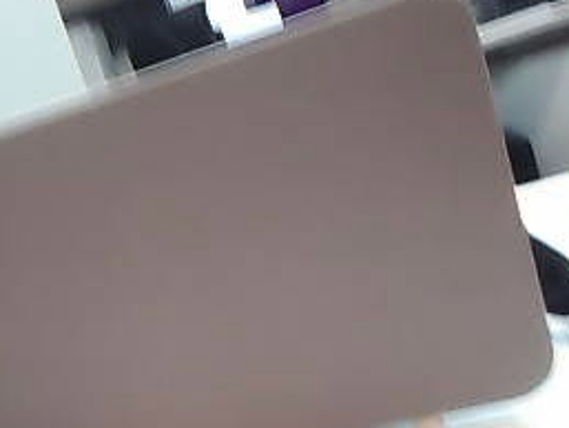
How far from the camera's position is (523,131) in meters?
3.809

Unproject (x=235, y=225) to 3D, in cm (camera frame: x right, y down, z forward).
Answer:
(-3.6, 0.8, 75.4)

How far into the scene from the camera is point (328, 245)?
0.753 metres

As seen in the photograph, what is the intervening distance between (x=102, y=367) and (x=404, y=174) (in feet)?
0.919

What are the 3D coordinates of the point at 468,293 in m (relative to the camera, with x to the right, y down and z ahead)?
(0.133, 0.059, 0.757)

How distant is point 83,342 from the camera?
792mm

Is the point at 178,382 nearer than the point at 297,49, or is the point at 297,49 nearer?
the point at 297,49

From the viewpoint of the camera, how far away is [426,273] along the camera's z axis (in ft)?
2.475

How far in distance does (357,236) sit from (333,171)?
0.167 ft

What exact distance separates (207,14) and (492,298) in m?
3.488

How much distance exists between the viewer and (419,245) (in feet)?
2.456

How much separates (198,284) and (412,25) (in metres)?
0.239

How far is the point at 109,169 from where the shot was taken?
29.48 inches

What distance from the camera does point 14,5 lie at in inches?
82.97

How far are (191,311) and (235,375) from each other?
0.064 meters

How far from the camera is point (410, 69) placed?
0.718m

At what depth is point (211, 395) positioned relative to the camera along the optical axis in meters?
0.797

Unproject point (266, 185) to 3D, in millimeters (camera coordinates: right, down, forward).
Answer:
(-13, -21, 744)

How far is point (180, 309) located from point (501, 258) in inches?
9.38
